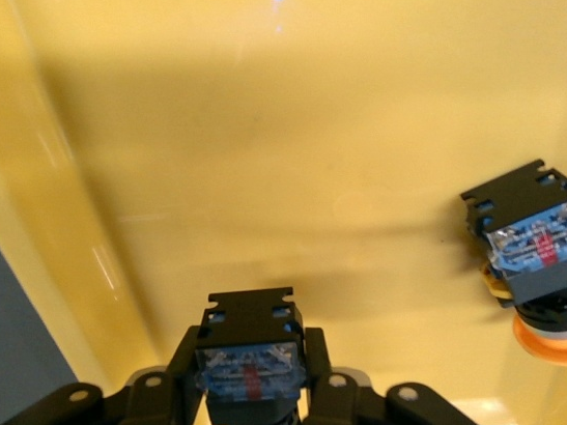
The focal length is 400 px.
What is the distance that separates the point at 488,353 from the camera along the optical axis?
0.21 m

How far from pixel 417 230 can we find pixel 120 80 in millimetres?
134

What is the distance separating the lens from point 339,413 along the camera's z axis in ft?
0.32

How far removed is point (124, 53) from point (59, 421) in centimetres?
11.5

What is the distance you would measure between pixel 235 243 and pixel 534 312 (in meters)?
0.13

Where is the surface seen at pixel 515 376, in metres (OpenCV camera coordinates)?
(0.129, 0.092, 0.224)

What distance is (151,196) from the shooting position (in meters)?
0.17

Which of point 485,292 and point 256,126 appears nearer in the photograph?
point 256,126

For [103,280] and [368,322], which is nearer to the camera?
[103,280]

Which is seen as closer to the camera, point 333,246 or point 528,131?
point 528,131

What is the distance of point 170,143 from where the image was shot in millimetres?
155

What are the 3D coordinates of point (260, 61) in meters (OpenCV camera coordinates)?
(-0.008, -0.053, 0.140)

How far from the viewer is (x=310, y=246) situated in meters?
0.18

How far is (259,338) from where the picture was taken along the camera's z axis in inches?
4.82

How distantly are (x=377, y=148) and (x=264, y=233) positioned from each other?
0.06 m

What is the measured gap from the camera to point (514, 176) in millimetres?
158

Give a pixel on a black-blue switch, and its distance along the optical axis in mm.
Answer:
(249, 363), 122 mm

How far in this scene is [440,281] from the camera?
19.0cm
